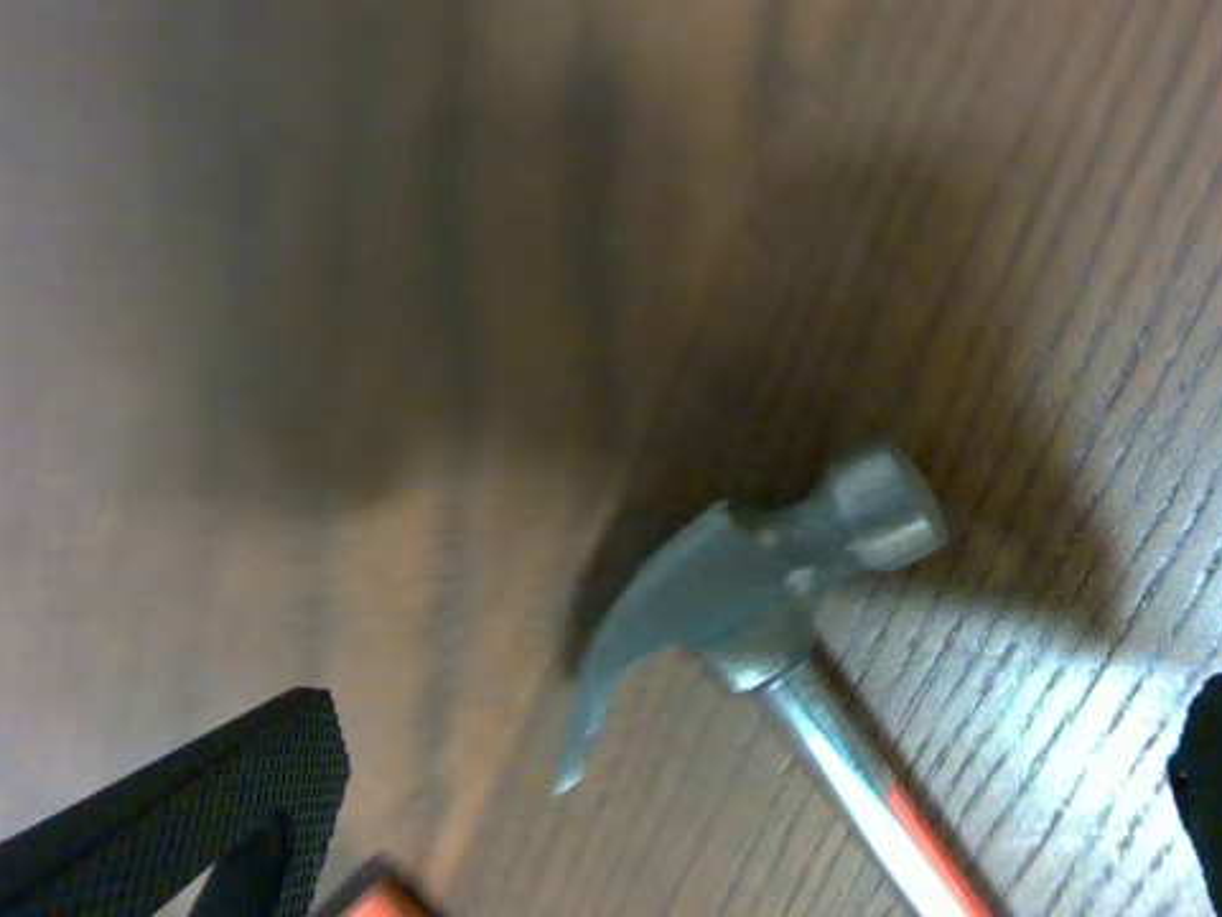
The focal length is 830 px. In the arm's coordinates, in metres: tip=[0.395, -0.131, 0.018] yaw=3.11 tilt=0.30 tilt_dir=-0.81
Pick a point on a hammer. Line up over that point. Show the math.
Hammer: at (719, 597)
Spot straight below the gripper: (752, 675)
Offset right in the image ≈ -0.004 m
Offset up in the image ≈ 0.011 m
Image right, in the arm's axes = (cos(yaw), sin(yaw)) = (cos(3.11), sin(3.11)) = (-1.000, 0.032)
Image up, in the arm's axes = (-sin(yaw), cos(yaw)) = (-0.032, -1.000)
Move = offset right × image right + offset up × image up = -0.004 × (-1.000, 0.032) + 0.011 × (-0.032, -1.000) = (0.004, -0.011) m
Goal = tip + move = (0.395, -0.131) + (0.004, -0.011) = (0.399, -0.142) m
Length of the move = √(0.004² + (-0.011)²) = 0.012 m
Already lined up (within 0.02 m)? 0.012 < 0.02, so yes
